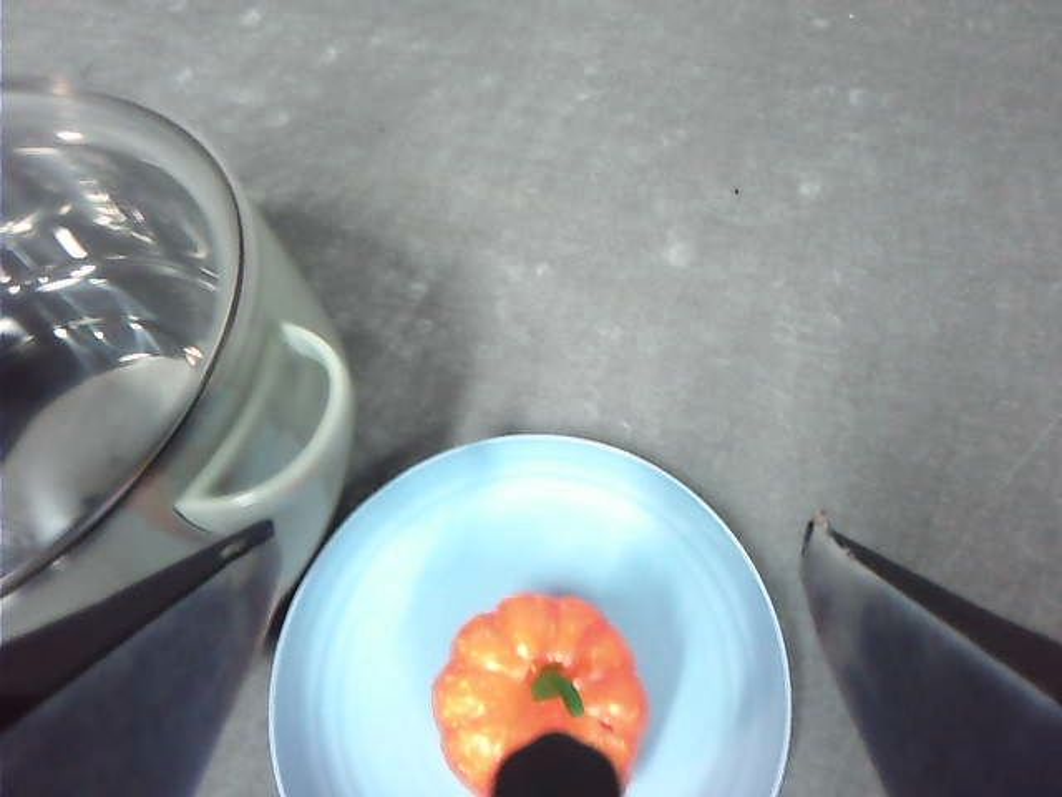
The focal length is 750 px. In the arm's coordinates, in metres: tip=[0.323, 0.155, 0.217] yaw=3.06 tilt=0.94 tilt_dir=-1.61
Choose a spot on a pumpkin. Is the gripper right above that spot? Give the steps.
Pumpkin: at (538, 691)
Spot straight below the gripper: (559, 700)
Offset right in the picture ~ -0.006 m
Offset up in the picture ~ 0.003 m
Picture right, in the arm's axes = (cos(yaw), sin(yaw)) = (cos(3.06), sin(3.06)) = (-0.997, 0.082)
Picture up, in the arm's axes = (-sin(yaw), cos(yaw)) = (-0.082, -0.997)
Move = offset right * picture right + offset up * picture up = -0.006 * (-0.997, 0.082) + 0.003 * (-0.082, -0.997) = (0.006, -0.003) m
New position = tip + move = (0.323, 0.155) + (0.006, -0.003) = (0.329, 0.152) m
Distance to move = sqrt(0.006**2 + (-0.003)**2) = 0.007 m
Lined up (within 0.02 m)? 0.007 < 0.02, so yes
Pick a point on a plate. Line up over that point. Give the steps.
Plate: at (681, 548)
Spot straight below the gripper: (559, 700)
Offset right in the picture ~ 0.053 m
Offset up in the picture ~ 0.072 m
Picture right, in the arm's axes = (cos(yaw), sin(yaw)) = (cos(3.06), sin(3.06)) = (-0.997, 0.082)
Picture up, in the arm's axes = (-sin(yaw), cos(yaw)) = (-0.082, -0.997)
Move = offset right * picture right + offset up * picture up = 0.053 * (-0.997, 0.082) + 0.072 * (-0.082, -0.997) = (-0.059, -0.067) m
New position = tip + move = (0.323, 0.155) + (-0.059, -0.067) = (0.264, 0.088) m
Distance to move = sqrt((-0.059)**2 + (-0.067)**2) = 0.089 m
Lined up before the move (within 0.02 m)? 0.089 >= 0.02, so no
